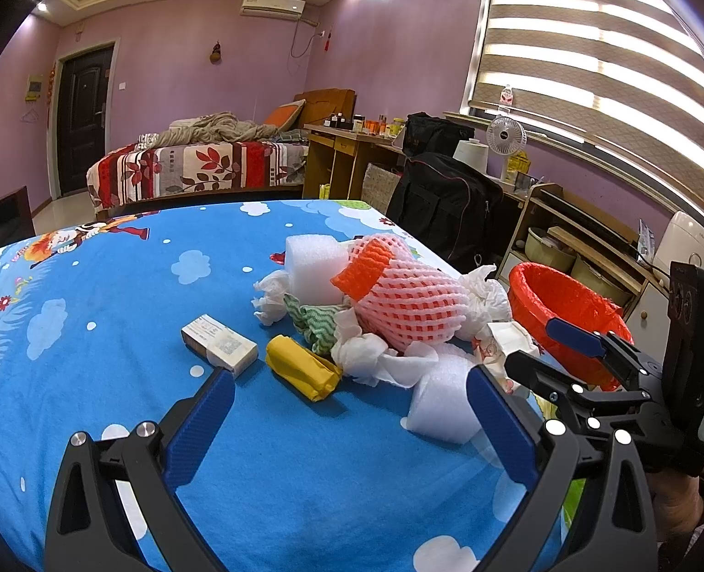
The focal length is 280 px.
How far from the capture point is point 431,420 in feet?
0.585

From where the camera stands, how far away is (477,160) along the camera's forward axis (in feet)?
3.292

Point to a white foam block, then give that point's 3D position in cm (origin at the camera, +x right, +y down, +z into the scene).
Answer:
(313, 264), at (-3.5, -1.9, 25.3)

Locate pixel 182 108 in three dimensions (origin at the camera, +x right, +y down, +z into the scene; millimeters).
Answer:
(-2056, -2172, 2464)

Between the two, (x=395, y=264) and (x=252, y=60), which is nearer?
(x=395, y=264)

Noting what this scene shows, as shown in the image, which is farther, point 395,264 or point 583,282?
point 583,282

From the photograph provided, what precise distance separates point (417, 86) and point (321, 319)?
189.4cm

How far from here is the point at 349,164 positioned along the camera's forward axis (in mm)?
1708

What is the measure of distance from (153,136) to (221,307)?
2581 millimetres

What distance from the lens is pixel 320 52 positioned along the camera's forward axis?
2.527 m

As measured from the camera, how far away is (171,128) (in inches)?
84.35

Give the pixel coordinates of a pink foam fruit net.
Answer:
(407, 305)

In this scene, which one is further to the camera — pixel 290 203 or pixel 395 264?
pixel 290 203

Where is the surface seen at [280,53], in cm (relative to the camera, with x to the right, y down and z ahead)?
(-90.2, -295.8, 259.1)

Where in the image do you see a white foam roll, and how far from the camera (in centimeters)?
[443,402], 17.6 centimeters

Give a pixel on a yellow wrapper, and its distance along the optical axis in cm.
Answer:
(301,367), 19.0 cm

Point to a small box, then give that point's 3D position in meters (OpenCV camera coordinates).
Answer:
(219, 342), at (-0.109, 0.046, 0.210)

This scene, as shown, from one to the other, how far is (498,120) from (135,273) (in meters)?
1.194

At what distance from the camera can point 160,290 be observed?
271 millimetres

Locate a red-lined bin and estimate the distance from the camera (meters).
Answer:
(567, 310), 0.446 meters

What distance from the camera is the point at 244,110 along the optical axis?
2872 millimetres

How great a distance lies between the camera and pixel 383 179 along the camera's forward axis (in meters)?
1.419
